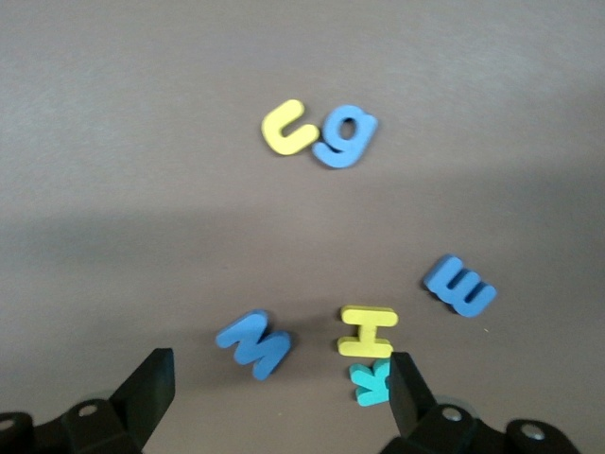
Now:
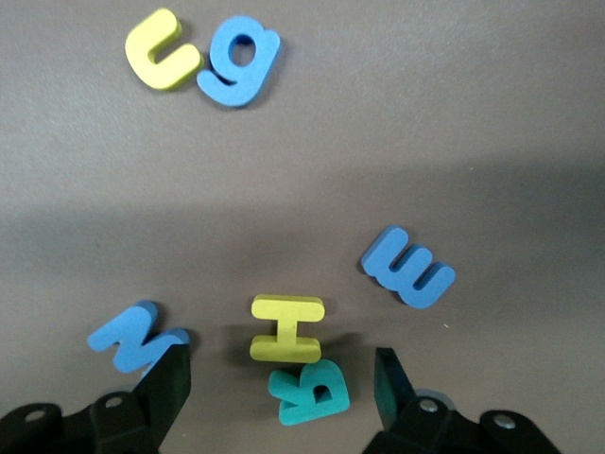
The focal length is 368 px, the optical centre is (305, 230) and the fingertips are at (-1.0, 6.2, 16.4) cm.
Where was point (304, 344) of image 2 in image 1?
[380, 344]
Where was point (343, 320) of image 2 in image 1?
[408, 325]
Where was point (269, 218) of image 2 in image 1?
[358, 248]
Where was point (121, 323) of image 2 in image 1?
[242, 327]
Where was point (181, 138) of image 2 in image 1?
[297, 188]
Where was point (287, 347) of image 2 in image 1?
[367, 346]
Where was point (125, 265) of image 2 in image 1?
[247, 282]
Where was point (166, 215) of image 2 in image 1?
[281, 244]
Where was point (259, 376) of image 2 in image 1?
[343, 368]
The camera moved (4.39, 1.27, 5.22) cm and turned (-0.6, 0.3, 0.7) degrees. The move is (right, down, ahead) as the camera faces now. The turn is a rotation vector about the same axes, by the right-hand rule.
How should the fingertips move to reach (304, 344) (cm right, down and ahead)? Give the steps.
Match in image 1: (380, 344)
Lens distortion: small
With the camera's turn undone = (380, 344) rotated by (0.6, -0.3, -0.7) degrees = (379, 339)
Shift in x = 379 - 304 = 75 px
Pixels from centre = 379 - 305 = 74 px
Depth = (focal length · move right - pixels from centre · move ahead) / shift = (368 · 4.39 - 74 · 5.22) / 75 = (1615.52 - 386.28) / 75 = 1229.24 / 75 = 16.4 cm
Right of the camera = (x - centre x) · depth / focal length = (304 - 305) · 16.4 / 368 = 0.0 cm
Down from the camera = (y - centre y) · depth / focal length = (344 - 230) · 16.4 / 368 = 5.1 cm
From the fingertips = (right, down, depth) - fingertips = (0.0, 5.1, 16.4) - (-1.0, 6.2, 16.4) = (1.0, -1.1, 0.0) cm
Between the fingers? maybe
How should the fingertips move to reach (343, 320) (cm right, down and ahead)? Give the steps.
Match in image 1: (408, 325)
Lens distortion: small
With the camera's turn undone = (408, 325) rotated by (0.6, -0.3, -0.7) degrees = (407, 320)
Shift in x = 407 - 343 = 64 px
Pixels from centre = 407 - 305 = 102 px
Depth = (focal length · move right - pixels from centre · move ahead) / shift = (368 · 4.39 - 102 · 5.22) / 64 = (1615.52 - 532.44) / 64 = 1083.08 / 64 = 16.9 cm
Right of the camera = (x - centre x) · depth / focal length = (343 - 305) · 16.9 / 368 = 1.7 cm
Down from the camera = (y - centre y) · depth / focal length = (320 - 230) · 16.9 / 368 = 4.1 cm
From the fingertips = (right, down, depth) - fingertips = (1.7, 4.1, 16.9) - (-1.0, 6.2, 16.4) = (2.7, -2.1, 0.5) cm
Between the fingers? no
